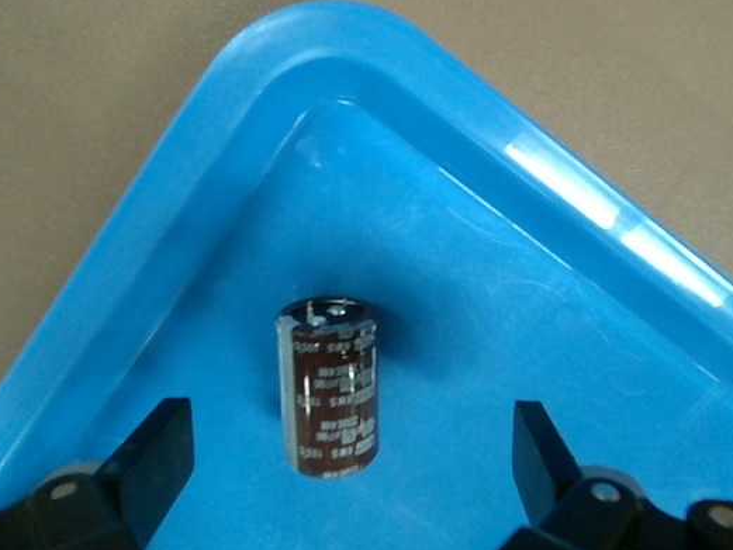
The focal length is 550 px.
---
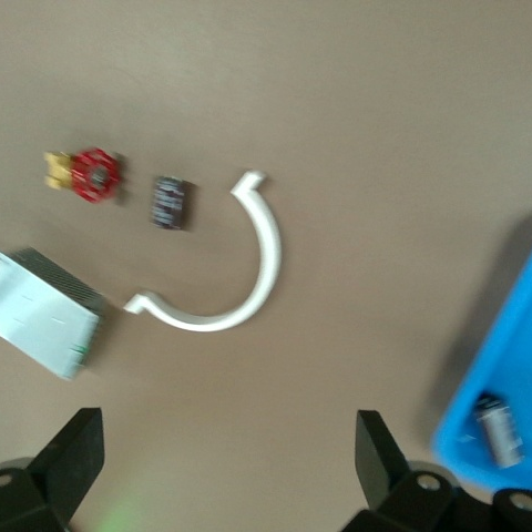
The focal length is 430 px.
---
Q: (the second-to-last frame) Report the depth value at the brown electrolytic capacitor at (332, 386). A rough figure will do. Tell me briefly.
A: About 6 inches from the camera.
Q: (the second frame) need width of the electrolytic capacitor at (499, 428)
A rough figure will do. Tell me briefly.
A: Close to 1 inch.
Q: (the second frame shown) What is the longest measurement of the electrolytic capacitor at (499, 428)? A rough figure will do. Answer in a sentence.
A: It's 3 inches long.
